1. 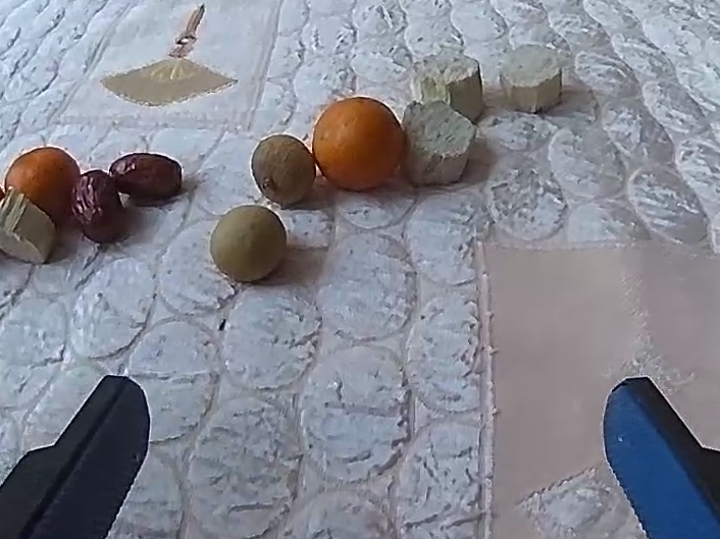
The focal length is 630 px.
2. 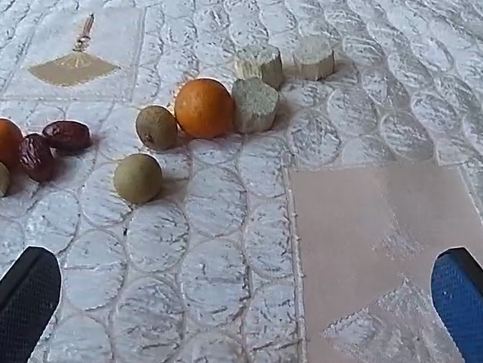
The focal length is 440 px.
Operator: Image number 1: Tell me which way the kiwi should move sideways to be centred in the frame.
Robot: right
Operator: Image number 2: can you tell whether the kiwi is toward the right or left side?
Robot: left
